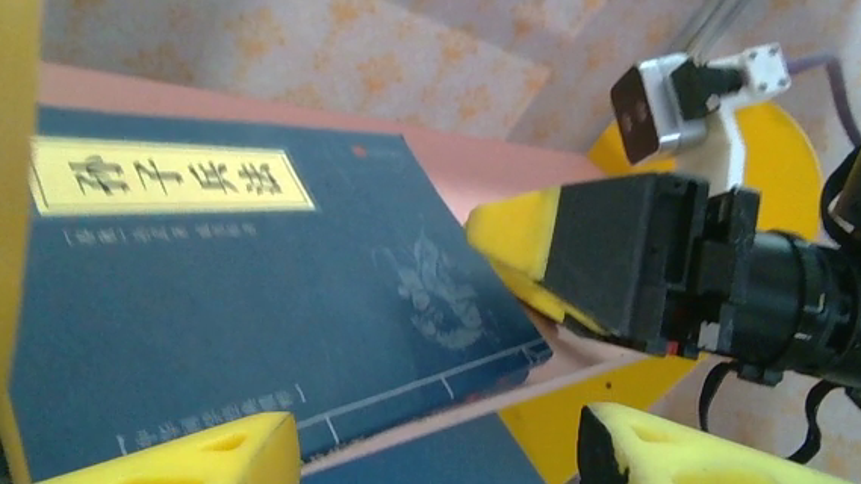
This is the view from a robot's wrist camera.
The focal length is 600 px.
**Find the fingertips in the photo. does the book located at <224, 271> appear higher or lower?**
higher

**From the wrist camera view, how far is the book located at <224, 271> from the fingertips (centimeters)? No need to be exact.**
11 cm

